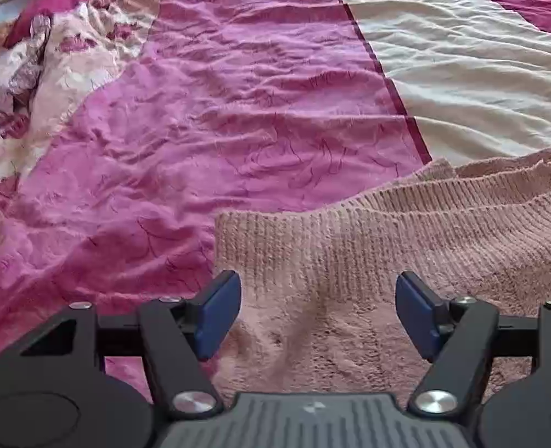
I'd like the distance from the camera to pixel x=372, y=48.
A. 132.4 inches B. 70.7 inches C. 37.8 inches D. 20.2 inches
D
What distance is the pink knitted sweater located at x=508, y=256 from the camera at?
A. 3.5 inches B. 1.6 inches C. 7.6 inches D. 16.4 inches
C
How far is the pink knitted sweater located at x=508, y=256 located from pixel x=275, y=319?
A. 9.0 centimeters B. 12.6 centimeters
B
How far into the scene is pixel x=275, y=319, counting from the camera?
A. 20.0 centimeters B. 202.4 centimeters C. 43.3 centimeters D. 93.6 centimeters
A
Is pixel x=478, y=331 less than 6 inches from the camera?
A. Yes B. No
A
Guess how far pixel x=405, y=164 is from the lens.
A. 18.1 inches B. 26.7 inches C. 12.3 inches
C
